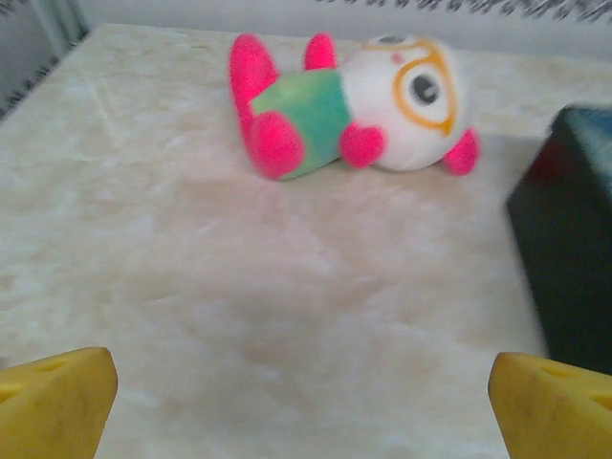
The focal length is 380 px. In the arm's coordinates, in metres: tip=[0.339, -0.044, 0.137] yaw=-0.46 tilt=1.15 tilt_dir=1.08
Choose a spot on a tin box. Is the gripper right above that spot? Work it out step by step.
Tin box: at (575, 250)
Going straight down, the gripper lands at: (287, 455)
Gap right in the picture ≈ 0.151 m
Gap up in the picture ≈ 0.089 m
Picture right, in the arm's axes = (cos(yaw), sin(yaw)) = (cos(-0.46), sin(-0.46)) = (0.896, -0.444)
Picture up, in the arm's axes = (-sin(yaw), cos(yaw)) = (0.444, 0.896)
Move = gap right * picture right + gap up * picture up = 0.151 * (0.896, -0.444) + 0.089 * (0.444, 0.896) = (0.175, 0.013) m
New position = tip + move = (0.339, -0.044) + (0.175, 0.013) = (0.514, -0.031) m
Distance to move = sqrt(0.175^2 + 0.013^2) = 0.175 m
Lined up (within 0.02 m)? 0.175 >= 0.02, so no
